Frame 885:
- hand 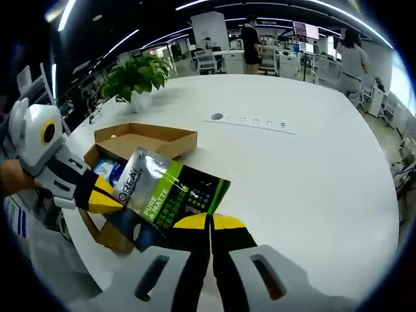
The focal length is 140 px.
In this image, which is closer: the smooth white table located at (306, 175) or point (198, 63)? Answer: smooth white table located at (306, 175)
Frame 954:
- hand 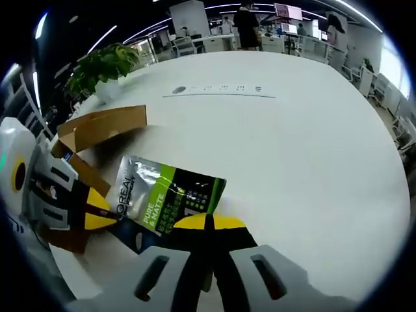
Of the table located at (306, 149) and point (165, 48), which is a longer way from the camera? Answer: point (165, 48)
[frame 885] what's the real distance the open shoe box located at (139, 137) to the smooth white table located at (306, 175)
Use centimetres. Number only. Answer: 45.7
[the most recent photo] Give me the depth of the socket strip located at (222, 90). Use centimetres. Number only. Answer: 30.0
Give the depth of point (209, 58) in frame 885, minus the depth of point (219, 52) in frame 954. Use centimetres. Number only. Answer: 192.6
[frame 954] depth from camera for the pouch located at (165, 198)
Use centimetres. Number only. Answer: 13.5
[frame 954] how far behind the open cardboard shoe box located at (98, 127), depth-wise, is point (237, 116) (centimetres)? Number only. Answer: 8.4
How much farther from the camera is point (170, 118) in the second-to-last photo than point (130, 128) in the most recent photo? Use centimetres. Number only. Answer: 29.1
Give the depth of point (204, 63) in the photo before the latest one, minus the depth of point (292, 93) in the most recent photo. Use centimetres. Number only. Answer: 246.2
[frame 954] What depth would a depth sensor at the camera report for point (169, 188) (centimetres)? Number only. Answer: 13.9
